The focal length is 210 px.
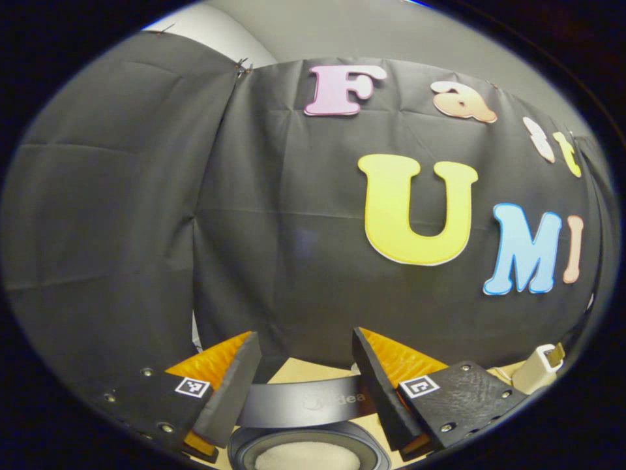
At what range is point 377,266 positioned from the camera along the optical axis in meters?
0.542

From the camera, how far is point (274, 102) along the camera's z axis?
65.8cm

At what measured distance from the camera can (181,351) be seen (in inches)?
21.90

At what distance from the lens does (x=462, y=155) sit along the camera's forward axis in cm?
47.0

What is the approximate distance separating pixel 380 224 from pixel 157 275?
2.289ft

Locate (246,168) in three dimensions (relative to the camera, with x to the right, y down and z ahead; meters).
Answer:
(-0.223, -0.259, 0.649)

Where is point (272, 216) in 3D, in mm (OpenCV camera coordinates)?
(-126, -66, 635)

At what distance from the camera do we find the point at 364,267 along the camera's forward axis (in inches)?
21.72

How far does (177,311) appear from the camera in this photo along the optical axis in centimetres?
57.4

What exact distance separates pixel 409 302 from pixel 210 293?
0.664 meters

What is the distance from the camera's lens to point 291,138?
631 mm

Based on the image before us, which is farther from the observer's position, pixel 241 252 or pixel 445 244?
pixel 241 252

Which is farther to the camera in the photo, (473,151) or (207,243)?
(207,243)

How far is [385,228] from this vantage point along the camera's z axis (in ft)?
1.734

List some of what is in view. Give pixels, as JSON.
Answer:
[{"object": "toaster", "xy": [538, 365]}]

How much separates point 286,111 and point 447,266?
0.793 metres

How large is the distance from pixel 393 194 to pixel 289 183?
310 mm
